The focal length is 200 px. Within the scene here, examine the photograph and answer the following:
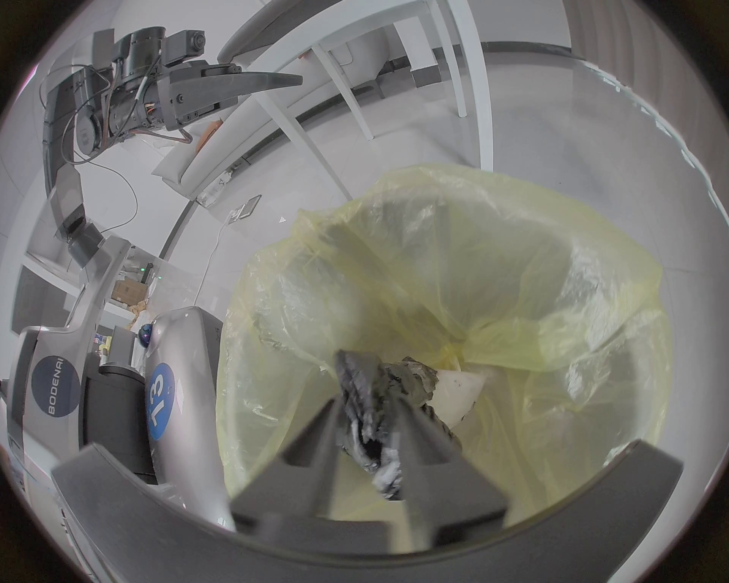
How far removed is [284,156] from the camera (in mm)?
1010

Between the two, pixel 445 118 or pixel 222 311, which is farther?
pixel 222 311

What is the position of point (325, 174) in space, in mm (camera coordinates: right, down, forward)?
(-86, -267, 400)

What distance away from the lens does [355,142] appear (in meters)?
0.66

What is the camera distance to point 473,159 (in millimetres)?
380

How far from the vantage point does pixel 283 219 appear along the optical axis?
648mm

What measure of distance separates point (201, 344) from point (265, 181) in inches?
42.85

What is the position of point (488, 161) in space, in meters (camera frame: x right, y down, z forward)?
(0.233, -0.243, 0.286)

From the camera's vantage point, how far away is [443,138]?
1.489 ft

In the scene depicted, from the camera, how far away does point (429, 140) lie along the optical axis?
1.561 feet

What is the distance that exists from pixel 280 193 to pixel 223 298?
1.647 feet

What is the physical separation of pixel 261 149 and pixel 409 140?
66.33 inches

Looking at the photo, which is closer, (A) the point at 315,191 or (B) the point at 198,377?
(B) the point at 198,377

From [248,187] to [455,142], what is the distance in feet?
4.11

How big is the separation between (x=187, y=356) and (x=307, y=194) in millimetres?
628

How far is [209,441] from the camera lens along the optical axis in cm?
12.7

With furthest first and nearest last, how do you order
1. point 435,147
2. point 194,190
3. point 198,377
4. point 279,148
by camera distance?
1. point 194,190
2. point 279,148
3. point 435,147
4. point 198,377

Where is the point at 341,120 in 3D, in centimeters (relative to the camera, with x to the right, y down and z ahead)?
(-12.0, -94.6, 86.3)

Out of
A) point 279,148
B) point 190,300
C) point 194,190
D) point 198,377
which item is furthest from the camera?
point 194,190

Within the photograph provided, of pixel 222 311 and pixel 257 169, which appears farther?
pixel 257 169

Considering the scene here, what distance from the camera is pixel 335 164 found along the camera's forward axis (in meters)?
0.65

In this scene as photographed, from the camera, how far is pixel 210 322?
24.4 centimetres

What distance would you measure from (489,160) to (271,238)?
25.86 inches
